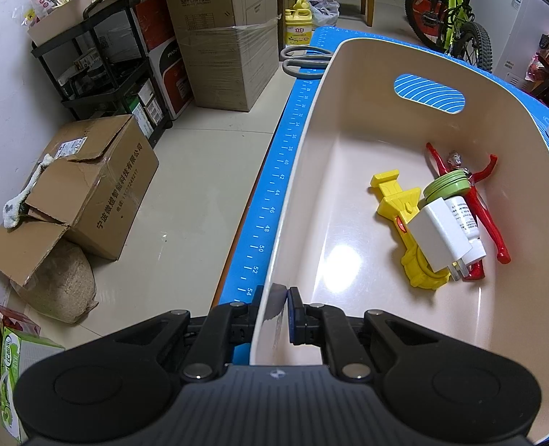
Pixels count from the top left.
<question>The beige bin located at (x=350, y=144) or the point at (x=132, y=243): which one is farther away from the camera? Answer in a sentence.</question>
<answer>Between the beige bin located at (x=350, y=144) and the point at (x=132, y=243), the object deeper in the scene is the point at (x=132, y=243).</answer>
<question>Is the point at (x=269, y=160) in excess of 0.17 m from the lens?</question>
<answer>yes</answer>
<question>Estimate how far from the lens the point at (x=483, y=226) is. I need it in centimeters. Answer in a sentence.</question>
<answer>The point at (x=483, y=226) lies at roughly 21.6 cm from the camera.</answer>
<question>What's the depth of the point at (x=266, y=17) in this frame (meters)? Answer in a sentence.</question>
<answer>Looking through the camera, the point at (x=266, y=17) is about 0.799 m away.</answer>
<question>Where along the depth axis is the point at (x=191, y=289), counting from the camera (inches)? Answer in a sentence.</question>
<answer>Seen from the camera, the point at (x=191, y=289) lies at a depth of 26.3 in.</answer>
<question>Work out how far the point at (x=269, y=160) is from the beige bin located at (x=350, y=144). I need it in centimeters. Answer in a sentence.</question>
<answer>The distance of the point at (x=269, y=160) from the beige bin located at (x=350, y=144) is about 9.2 cm.</answer>
